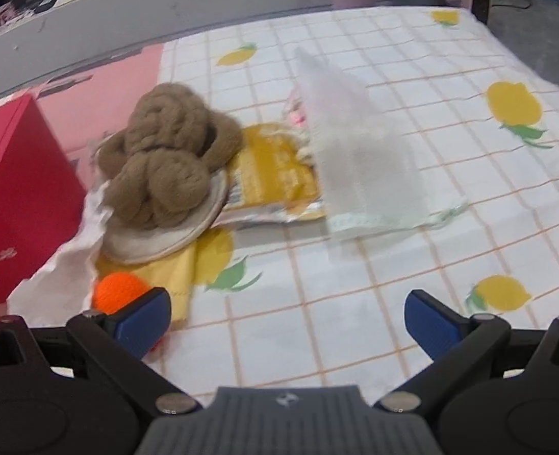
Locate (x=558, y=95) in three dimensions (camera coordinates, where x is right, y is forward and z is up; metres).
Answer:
(0.342, 0.356, 0.156)

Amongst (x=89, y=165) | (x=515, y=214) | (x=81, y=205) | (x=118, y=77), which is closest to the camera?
(x=515, y=214)

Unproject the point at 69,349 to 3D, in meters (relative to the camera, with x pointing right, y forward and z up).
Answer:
(-0.053, 0.083, -0.032)

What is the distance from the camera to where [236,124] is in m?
0.291

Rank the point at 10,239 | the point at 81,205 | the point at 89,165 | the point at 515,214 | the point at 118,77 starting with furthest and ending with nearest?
the point at 118,77 → the point at 89,165 → the point at 81,205 → the point at 515,214 → the point at 10,239

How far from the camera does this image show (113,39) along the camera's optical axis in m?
1.473

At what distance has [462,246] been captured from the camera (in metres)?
0.256

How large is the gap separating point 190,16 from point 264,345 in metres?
1.636

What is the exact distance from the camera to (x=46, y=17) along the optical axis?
4.271 feet

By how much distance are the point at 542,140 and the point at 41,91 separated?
675 mm

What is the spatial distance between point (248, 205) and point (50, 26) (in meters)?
1.731

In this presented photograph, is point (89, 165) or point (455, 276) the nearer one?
point (455, 276)

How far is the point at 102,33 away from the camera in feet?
4.720

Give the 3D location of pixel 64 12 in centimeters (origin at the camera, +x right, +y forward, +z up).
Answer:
(-97.7, 131.0, 93.5)

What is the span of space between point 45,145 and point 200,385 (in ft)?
0.716

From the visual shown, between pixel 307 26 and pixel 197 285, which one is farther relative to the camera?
pixel 307 26

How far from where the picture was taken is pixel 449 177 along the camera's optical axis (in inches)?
11.63

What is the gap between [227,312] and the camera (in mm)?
252

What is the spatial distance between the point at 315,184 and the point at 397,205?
5.9cm

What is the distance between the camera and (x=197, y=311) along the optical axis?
0.254m

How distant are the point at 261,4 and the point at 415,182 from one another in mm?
1551

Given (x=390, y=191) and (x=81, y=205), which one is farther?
(x=81, y=205)

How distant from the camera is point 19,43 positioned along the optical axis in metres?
1.349
